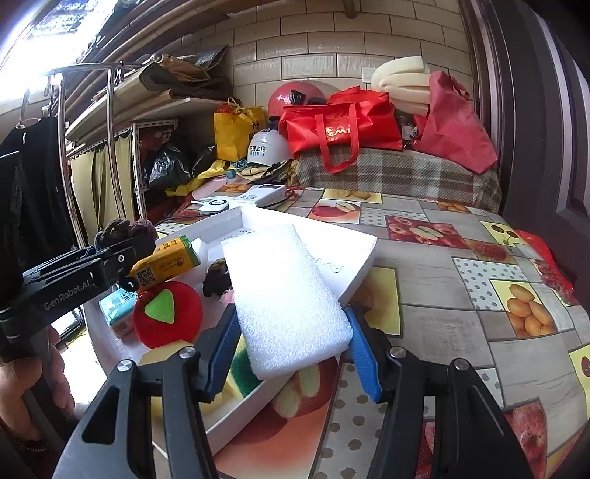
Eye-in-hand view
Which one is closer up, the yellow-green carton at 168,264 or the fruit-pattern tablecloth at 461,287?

the yellow-green carton

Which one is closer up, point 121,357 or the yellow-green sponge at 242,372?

the yellow-green sponge at 242,372

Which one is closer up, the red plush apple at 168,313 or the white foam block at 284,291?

the white foam block

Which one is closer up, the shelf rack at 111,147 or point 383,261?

point 383,261

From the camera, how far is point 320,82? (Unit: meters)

0.751 m

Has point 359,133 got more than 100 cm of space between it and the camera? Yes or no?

no

